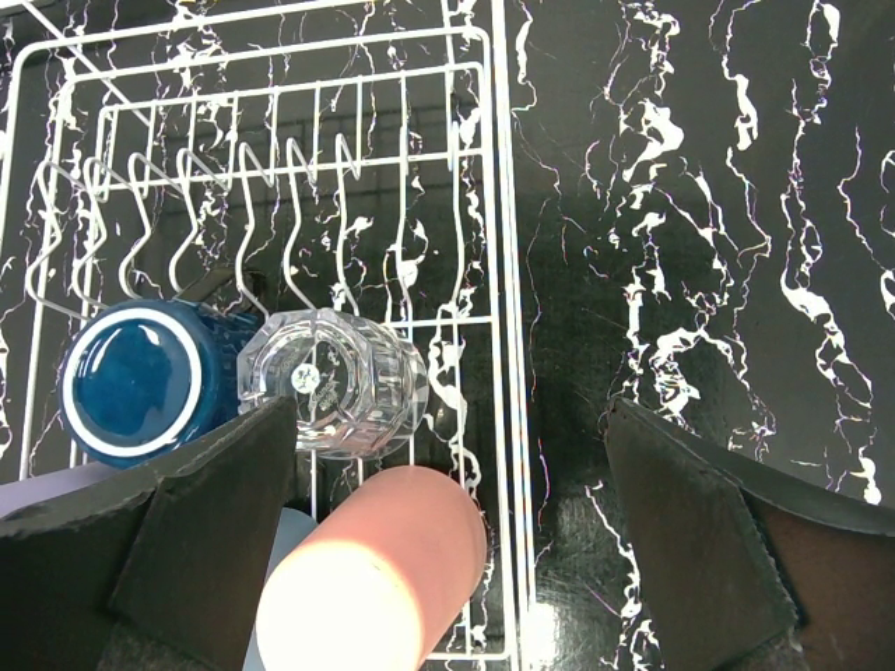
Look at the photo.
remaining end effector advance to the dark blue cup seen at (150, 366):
0.077 meters.
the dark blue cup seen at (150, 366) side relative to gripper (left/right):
Left.
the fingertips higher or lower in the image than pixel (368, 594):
Higher.
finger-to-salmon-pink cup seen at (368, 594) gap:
0.080 meters.
